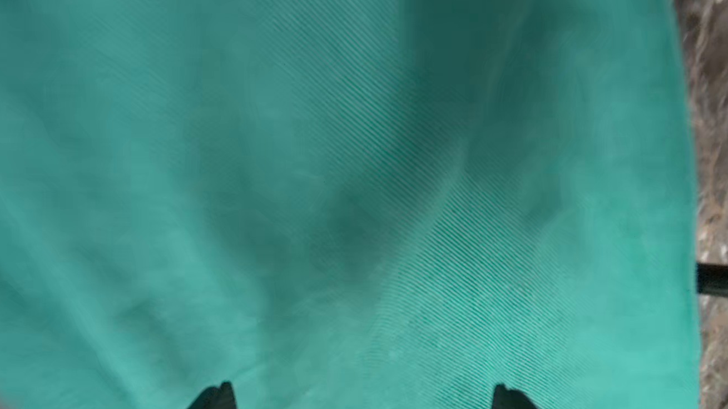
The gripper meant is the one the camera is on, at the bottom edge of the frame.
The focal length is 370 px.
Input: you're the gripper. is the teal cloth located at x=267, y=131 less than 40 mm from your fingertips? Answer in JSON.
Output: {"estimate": false}
